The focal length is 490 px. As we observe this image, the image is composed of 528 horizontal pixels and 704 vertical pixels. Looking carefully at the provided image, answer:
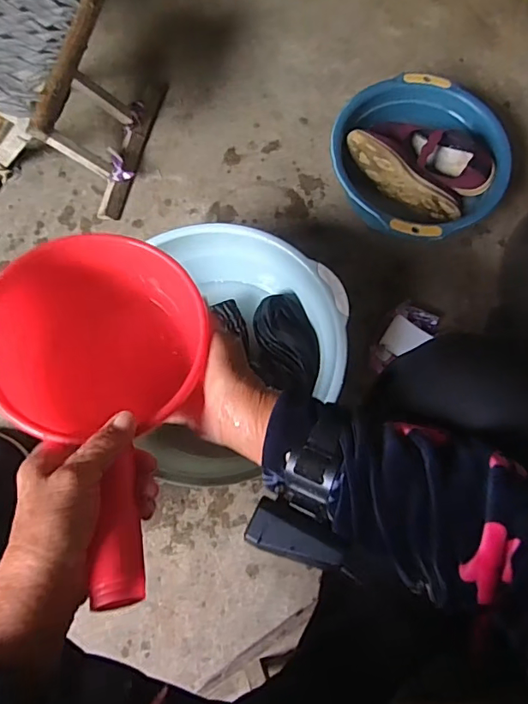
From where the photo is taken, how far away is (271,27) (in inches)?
43.02

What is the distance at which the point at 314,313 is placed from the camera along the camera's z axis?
0.76m

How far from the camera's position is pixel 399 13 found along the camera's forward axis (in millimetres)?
1120

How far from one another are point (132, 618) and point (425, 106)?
0.99 metres

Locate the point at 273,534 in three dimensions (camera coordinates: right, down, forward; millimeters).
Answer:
(7, 124, 342)

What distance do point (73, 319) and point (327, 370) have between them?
373mm

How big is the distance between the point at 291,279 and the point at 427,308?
10.97 inches

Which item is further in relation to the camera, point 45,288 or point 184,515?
point 184,515

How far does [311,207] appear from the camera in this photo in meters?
0.93

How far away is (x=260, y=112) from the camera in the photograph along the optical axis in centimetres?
101.6

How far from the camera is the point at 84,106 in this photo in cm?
104.8

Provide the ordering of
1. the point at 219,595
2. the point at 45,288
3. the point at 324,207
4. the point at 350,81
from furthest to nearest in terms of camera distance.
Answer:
the point at 350,81
the point at 324,207
the point at 219,595
the point at 45,288

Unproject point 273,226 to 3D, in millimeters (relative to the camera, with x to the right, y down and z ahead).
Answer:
(21, -240, 922)

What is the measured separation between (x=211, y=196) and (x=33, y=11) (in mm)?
395

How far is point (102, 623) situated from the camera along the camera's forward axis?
2.515 feet

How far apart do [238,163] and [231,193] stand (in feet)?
0.25

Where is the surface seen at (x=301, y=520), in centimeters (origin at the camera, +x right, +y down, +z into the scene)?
(2.7, 11.6, 34.4)

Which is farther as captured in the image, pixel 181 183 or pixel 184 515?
pixel 181 183

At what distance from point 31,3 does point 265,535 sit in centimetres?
89.5

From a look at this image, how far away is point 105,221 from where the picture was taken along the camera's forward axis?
0.93 meters

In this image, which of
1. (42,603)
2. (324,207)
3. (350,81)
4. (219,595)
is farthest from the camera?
(350,81)

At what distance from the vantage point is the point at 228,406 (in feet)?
1.24

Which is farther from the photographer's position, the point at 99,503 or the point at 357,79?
the point at 357,79
